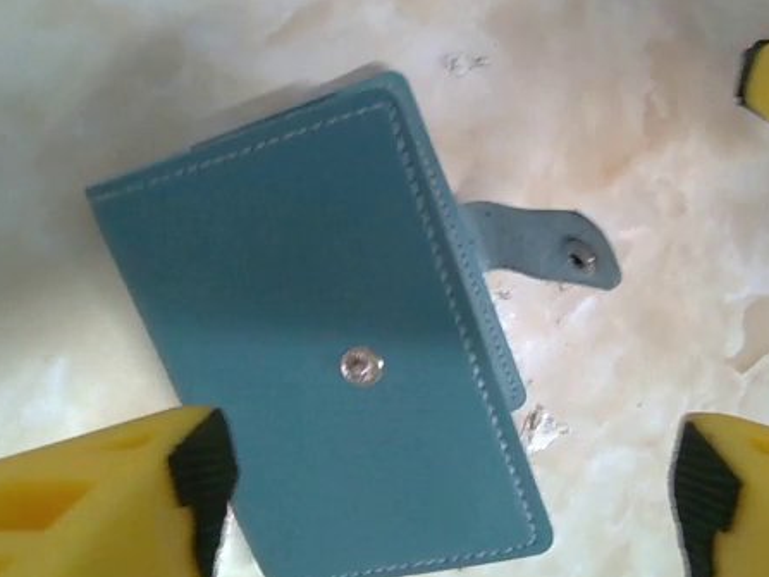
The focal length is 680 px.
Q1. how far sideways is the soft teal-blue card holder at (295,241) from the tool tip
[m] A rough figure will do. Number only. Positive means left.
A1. +0.03

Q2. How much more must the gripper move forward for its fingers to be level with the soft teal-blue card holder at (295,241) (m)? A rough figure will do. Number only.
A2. 0.05

